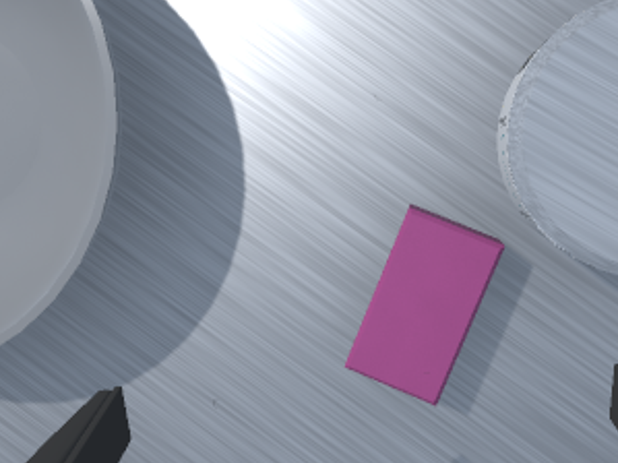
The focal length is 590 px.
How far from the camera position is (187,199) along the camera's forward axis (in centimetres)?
22.9

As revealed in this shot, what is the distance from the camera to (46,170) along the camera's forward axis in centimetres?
23.3

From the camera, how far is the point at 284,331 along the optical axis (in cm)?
22.8

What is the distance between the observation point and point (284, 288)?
0.740ft

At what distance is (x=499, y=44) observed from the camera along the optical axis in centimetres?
20.0

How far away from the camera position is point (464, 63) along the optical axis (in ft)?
0.665

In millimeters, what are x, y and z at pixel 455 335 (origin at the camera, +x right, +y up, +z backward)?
(49, -35, -196)

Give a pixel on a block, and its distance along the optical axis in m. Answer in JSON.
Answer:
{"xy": [424, 304], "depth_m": 0.196}

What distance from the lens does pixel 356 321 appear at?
8.73 inches

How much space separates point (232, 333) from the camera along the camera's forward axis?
23.2cm
